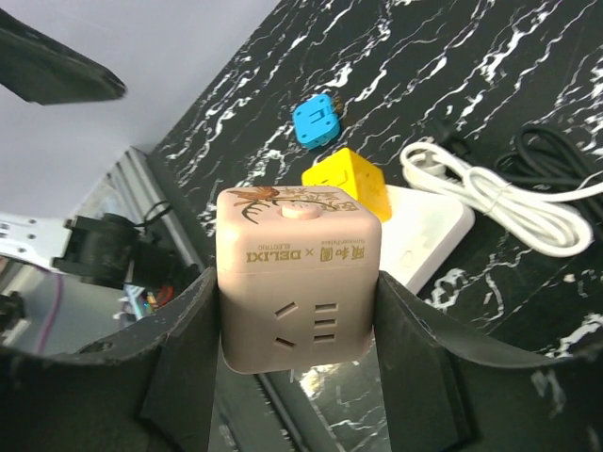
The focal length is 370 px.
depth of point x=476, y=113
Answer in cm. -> about 39 cm
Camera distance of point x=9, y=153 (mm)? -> about 615 mm
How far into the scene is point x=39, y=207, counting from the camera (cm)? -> about 70 cm
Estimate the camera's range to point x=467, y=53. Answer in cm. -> about 42 cm
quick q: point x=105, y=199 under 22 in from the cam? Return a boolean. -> false
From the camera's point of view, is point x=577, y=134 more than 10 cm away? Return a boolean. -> true
